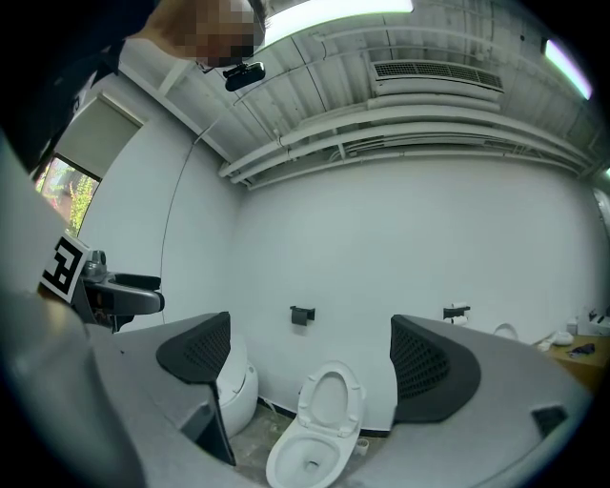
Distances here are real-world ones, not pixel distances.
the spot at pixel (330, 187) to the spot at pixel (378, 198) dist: 0.50m
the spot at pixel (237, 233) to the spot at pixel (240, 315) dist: 1.01m
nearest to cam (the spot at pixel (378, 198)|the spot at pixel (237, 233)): The spot at pixel (378, 198)
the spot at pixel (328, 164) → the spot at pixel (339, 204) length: 0.48m
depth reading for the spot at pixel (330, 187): 1.38m
